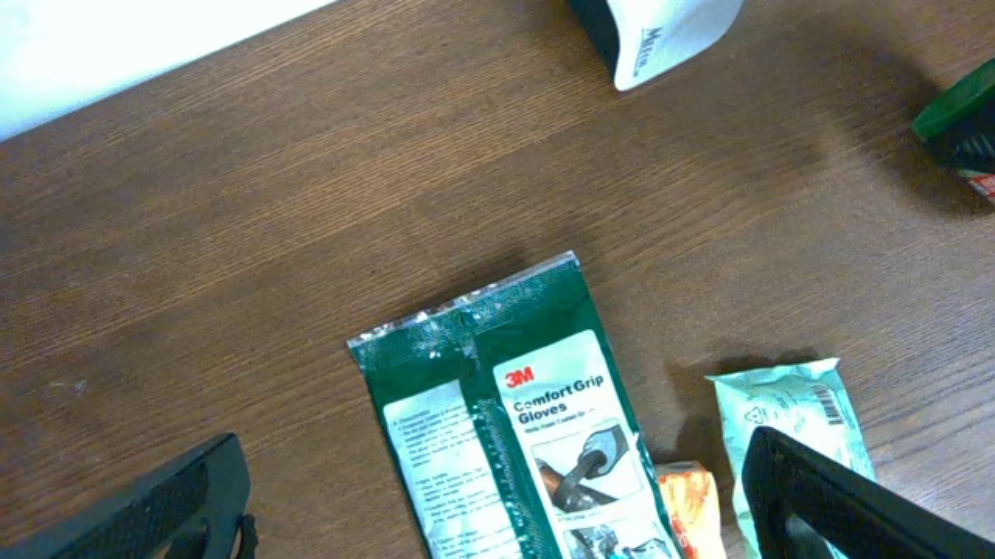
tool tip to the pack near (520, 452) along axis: 5in
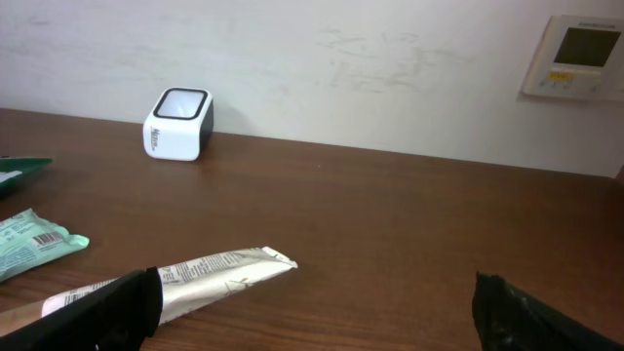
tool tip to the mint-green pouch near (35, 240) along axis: 7in
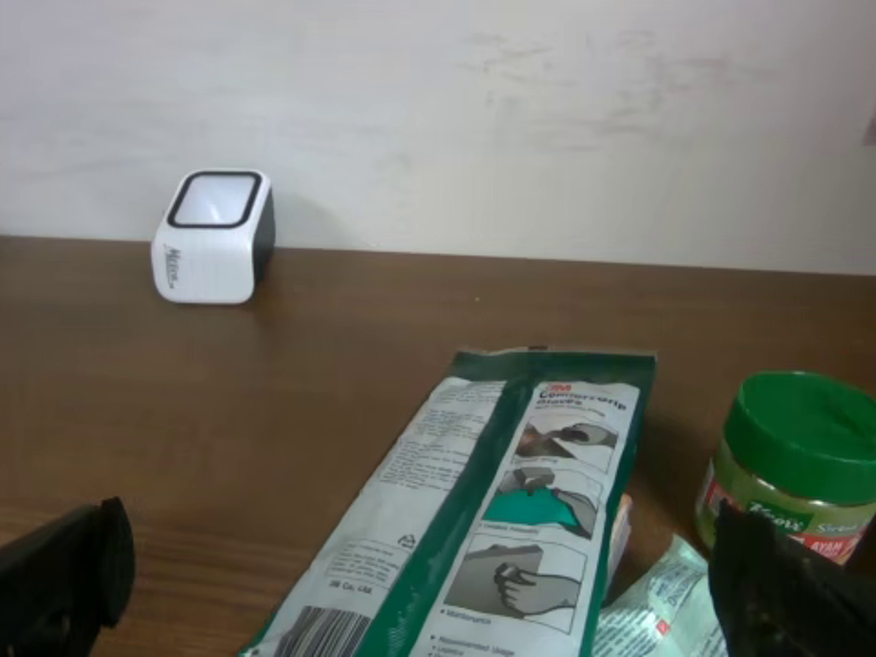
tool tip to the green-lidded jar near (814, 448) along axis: 5in
